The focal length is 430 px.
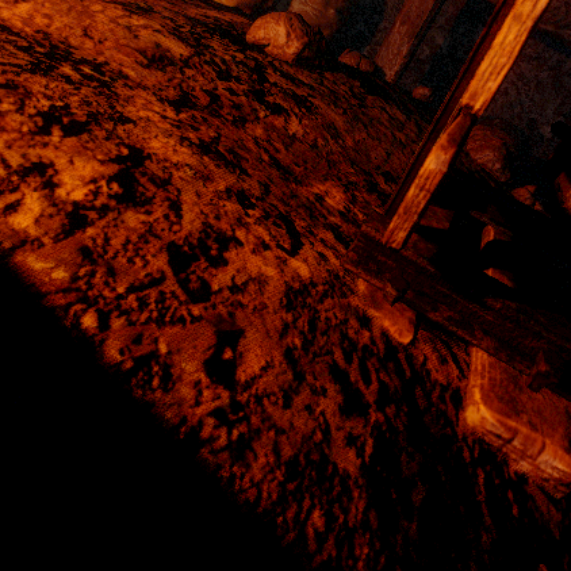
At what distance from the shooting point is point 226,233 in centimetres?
76

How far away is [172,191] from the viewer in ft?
2.56

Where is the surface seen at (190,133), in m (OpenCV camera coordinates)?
(-0.23, -0.38, 1.07)

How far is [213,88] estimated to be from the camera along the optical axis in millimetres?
1484

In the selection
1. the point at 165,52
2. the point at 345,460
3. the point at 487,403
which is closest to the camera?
the point at 345,460

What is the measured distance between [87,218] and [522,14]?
2.09 feet

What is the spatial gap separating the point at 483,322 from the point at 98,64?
1.25 metres

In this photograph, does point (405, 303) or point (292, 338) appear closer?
point (292, 338)

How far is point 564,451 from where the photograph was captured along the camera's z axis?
0.67 meters

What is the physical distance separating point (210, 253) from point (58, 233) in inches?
7.8

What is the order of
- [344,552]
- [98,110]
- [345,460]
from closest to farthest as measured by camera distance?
[344,552], [345,460], [98,110]

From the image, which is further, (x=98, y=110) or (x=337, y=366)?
(x=98, y=110)

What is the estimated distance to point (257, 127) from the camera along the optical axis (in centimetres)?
141

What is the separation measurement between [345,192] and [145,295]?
853 mm

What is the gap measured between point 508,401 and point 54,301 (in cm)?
68

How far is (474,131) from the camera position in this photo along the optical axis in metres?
2.16

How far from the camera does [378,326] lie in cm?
77

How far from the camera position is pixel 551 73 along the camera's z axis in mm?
2859

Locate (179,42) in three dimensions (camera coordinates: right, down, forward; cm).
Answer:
(-38, -88, 155)

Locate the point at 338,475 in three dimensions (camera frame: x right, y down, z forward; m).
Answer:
(0.07, 0.22, 0.53)

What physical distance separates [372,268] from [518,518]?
1.54ft

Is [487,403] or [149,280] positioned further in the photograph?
[487,403]

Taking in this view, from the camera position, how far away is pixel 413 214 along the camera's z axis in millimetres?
641
